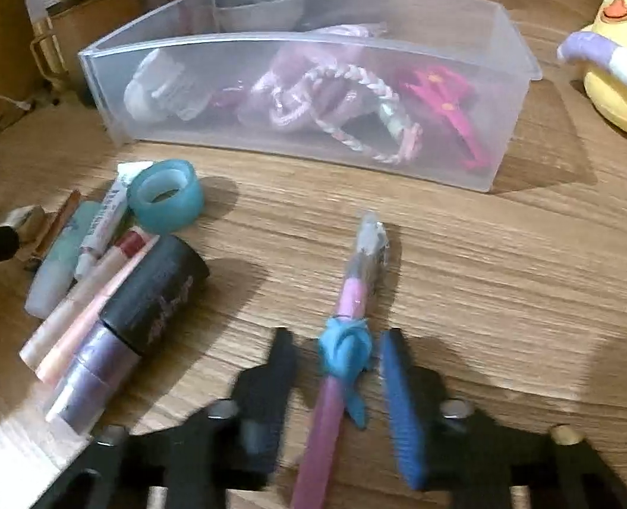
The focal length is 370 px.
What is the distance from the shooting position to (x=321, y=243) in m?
0.162

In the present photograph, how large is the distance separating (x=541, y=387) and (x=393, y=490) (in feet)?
0.216

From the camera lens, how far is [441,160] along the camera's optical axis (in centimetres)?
17.0

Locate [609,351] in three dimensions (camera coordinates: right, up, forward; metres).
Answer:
(0.124, -0.042, 0.113)

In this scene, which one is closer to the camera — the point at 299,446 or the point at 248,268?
the point at 299,446

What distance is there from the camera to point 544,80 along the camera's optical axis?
0.275 metres

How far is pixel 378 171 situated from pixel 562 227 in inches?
4.11

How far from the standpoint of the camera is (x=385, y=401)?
0.115m

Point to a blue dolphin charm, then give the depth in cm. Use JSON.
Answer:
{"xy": [342, 348], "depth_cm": 11.6}

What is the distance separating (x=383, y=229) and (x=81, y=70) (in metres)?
0.304

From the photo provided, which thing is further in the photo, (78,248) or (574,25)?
(574,25)

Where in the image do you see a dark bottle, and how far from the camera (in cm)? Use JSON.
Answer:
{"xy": [133, 325], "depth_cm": 11.6}

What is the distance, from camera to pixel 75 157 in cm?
23.3

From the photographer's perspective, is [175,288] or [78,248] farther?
[78,248]

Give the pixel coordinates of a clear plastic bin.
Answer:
(505, 34)

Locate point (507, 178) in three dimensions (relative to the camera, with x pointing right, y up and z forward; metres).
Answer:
(0.110, 0.043, 0.184)

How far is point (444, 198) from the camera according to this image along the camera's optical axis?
176 millimetres

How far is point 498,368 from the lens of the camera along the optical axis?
118 millimetres

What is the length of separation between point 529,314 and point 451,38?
227 mm

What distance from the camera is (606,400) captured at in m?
0.101

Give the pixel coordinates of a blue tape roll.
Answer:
[165, 194]
